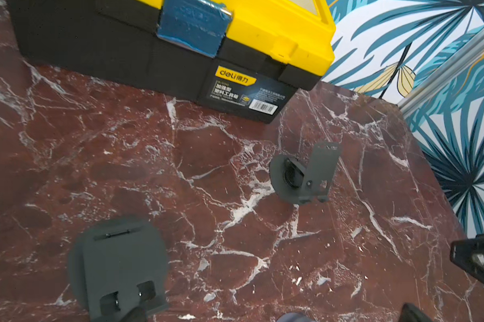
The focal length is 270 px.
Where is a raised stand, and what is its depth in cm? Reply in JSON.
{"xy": [322, 168], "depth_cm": 38.2}
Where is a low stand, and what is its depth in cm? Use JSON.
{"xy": [117, 256], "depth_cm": 24.6}
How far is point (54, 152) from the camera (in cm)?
28.0
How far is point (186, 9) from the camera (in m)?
0.27
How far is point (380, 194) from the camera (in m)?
0.53
